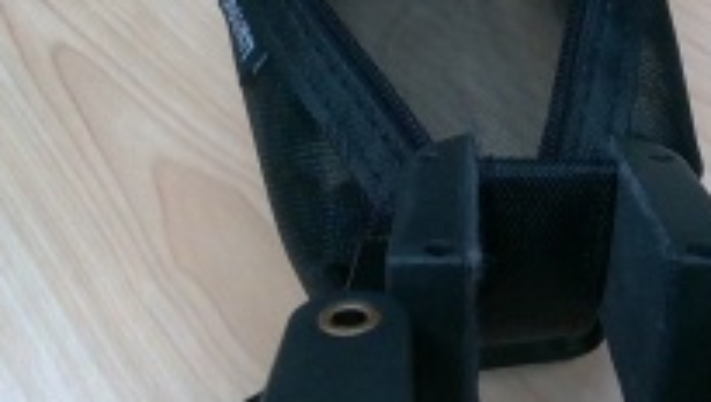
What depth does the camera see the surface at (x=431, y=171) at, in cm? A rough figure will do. 9 cm, roughly.
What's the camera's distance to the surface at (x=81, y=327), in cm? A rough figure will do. About 18 cm from the camera.
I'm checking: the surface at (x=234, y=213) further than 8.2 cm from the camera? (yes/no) yes
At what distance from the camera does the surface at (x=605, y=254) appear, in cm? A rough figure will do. Close to 9 cm.
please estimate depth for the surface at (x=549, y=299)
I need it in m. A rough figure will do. About 0.10 m from the camera.
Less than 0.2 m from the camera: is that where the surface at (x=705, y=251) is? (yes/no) yes
